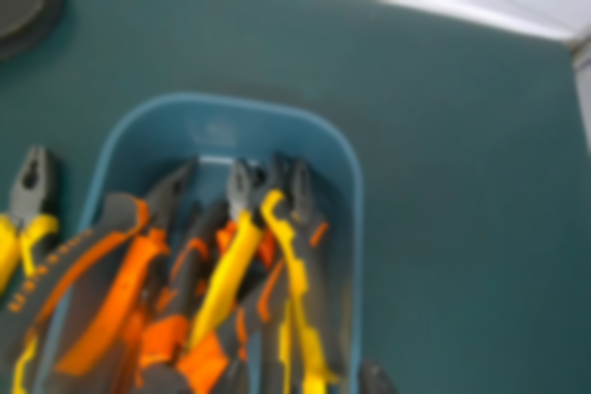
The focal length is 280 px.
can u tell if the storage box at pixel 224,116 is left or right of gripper Left.
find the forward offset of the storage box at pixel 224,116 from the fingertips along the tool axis That'd be 0.158m.
